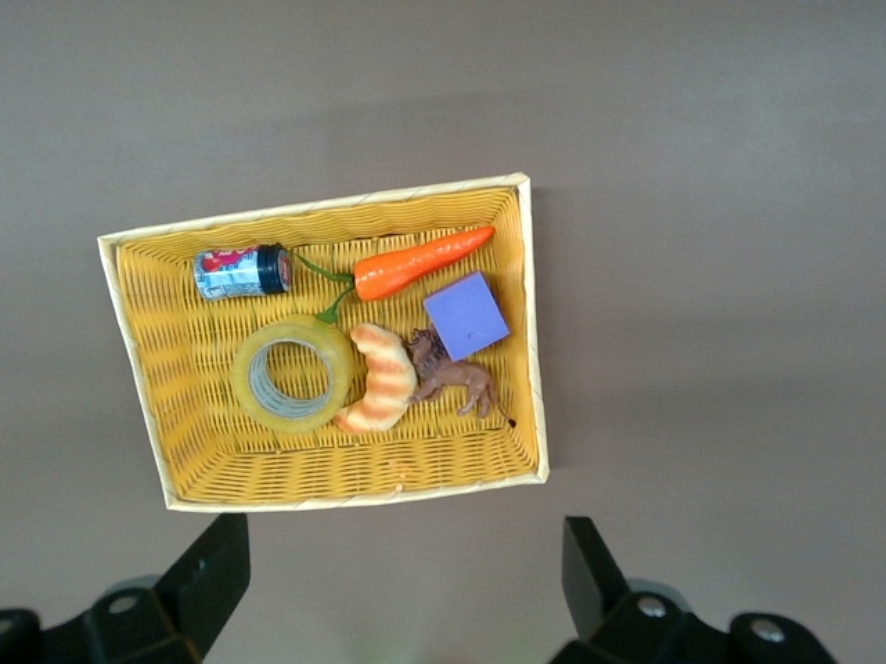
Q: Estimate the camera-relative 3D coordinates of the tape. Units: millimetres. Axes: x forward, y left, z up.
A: 533, 159, -80
